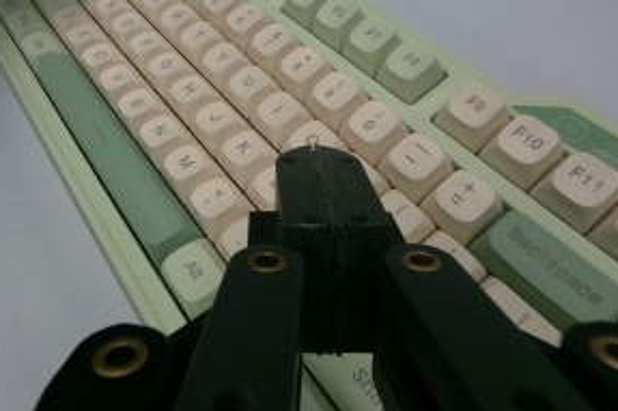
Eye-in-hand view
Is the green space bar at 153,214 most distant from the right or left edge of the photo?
Right
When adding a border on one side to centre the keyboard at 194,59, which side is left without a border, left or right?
Right
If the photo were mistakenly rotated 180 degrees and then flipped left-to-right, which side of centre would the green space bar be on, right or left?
Left
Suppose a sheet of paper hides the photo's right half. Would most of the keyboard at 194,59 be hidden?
No
